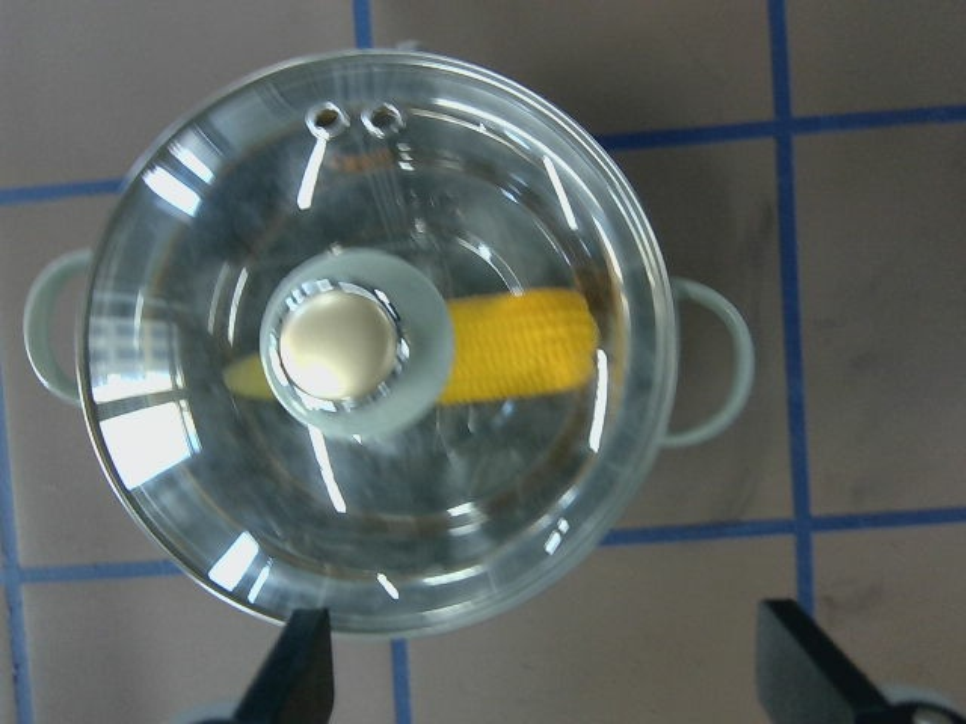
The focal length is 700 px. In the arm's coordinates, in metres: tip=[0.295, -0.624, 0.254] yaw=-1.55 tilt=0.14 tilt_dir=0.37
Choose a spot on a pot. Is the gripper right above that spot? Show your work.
Pot: at (373, 383)
Going straight down, the gripper lands at: (530, 477)
Offset right in the image ≈ -0.053 m
Offset up in the image ≈ 0.056 m
Image right, in the arm's axes = (cos(yaw), sin(yaw)) = (cos(-1.55), sin(-1.55)) = (0.021, -1.000)
Image up, in the arm's axes = (-sin(yaw), cos(yaw)) = (1.000, 0.021)
Move = offset right × image right + offset up × image up = -0.053 × (0.021, -1.000) + 0.056 × (1.000, 0.021) = (0.055, 0.054) m
New position = tip + move = (0.295, -0.624) + (0.055, 0.054) = (0.350, -0.570) m
Length of the move = √(0.055² + 0.054²) = 0.077 m
Lined up (within 0.02 m)? 0.077 ≥ 0.02, so no
